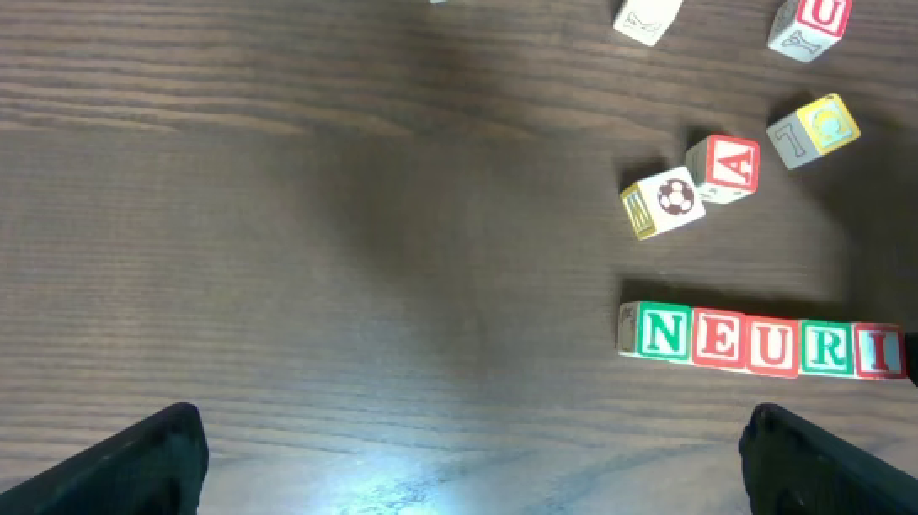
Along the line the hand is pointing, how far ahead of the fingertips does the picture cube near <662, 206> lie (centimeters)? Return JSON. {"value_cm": 20.6}
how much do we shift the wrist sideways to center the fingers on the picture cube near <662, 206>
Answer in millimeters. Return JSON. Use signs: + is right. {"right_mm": 106}
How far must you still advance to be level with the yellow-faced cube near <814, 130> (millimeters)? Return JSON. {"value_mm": 239}
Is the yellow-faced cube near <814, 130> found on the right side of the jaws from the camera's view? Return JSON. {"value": true}
